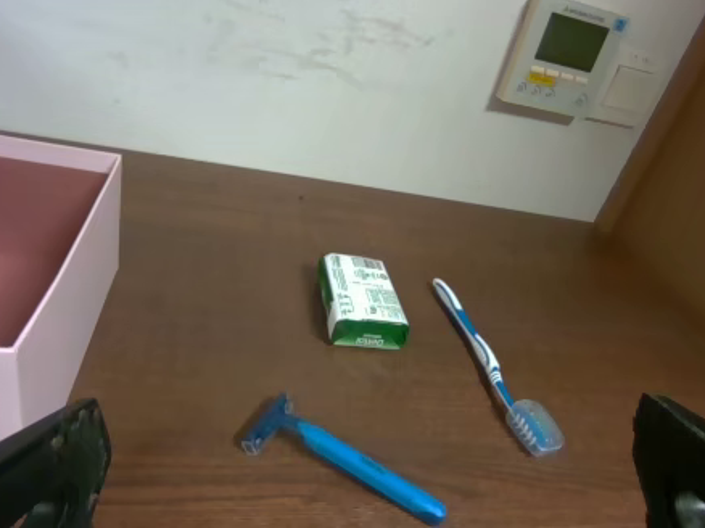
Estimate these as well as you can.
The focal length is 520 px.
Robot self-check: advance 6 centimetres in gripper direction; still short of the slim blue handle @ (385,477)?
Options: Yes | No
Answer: Yes
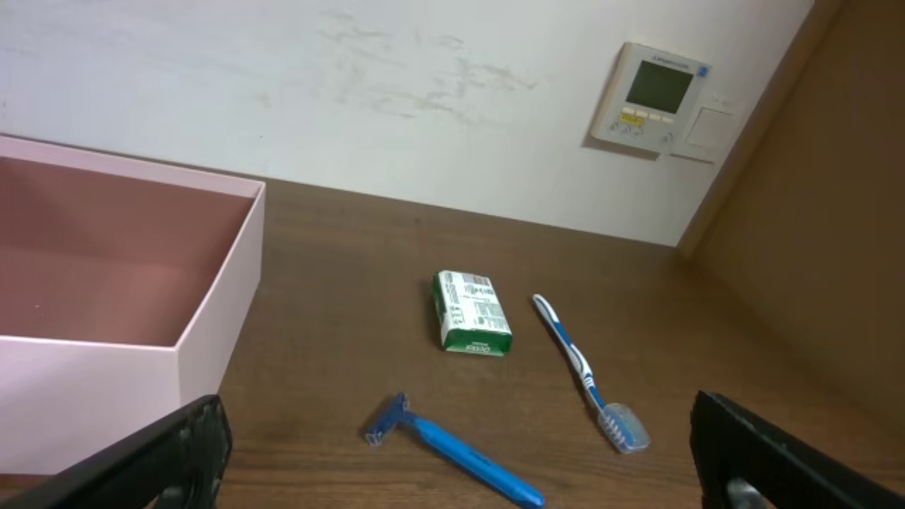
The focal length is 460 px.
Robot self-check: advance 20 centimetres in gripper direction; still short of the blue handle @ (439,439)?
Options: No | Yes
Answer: No
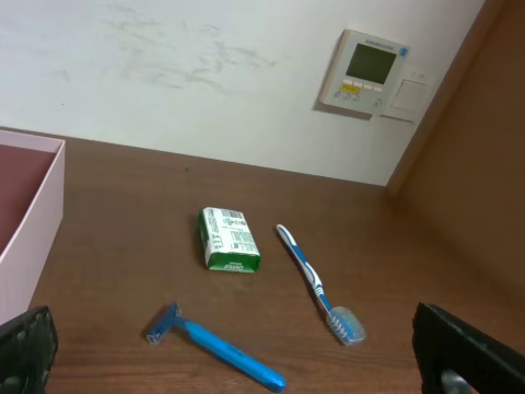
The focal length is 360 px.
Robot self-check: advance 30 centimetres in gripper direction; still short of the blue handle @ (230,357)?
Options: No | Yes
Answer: No
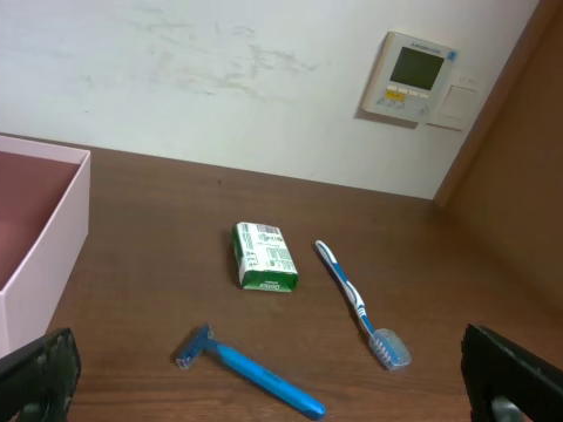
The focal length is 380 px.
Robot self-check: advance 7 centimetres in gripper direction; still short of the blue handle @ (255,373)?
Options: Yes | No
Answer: Yes
